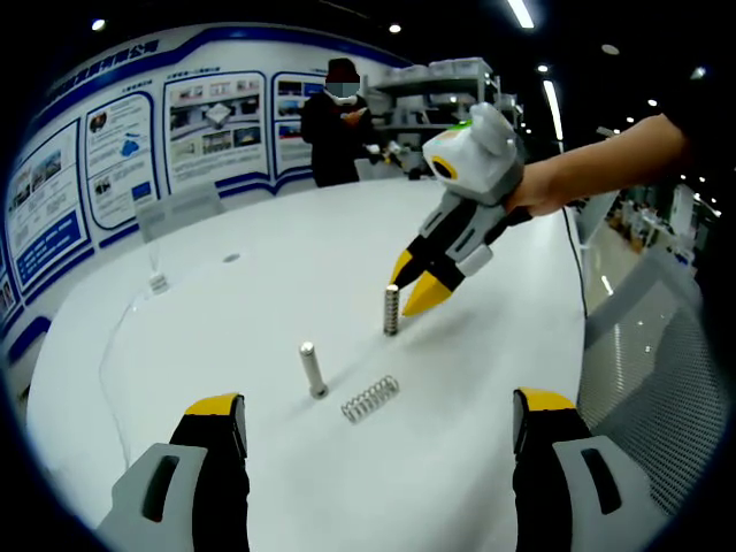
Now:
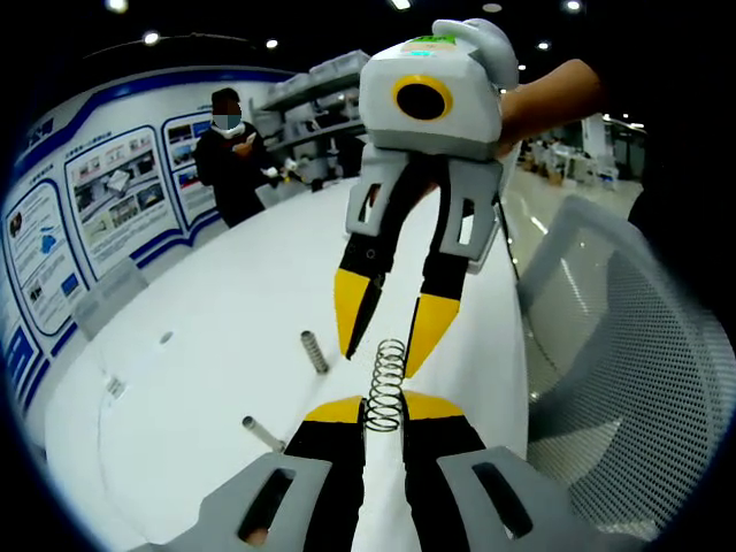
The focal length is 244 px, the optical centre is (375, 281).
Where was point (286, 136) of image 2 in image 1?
[394, 120]
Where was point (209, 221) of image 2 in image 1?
[300, 176]
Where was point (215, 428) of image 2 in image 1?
[254, 351]
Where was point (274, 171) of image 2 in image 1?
[376, 149]
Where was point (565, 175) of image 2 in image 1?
[646, 243]
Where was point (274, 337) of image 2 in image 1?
[347, 288]
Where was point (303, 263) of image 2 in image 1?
[390, 236]
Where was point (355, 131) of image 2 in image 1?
hidden
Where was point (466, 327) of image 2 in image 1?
[534, 339]
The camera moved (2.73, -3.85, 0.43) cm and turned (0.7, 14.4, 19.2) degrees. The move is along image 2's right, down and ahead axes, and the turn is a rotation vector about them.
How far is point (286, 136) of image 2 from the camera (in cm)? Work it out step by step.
Match in image 1: (394, 120)
Lens distortion: too large to triangulate
Estimated depth ~ 237.7 cm
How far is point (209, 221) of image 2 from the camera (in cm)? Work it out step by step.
Match in image 1: (300, 176)
Lens distortion: too large to triangulate
Estimated depth ~ 192.2 cm
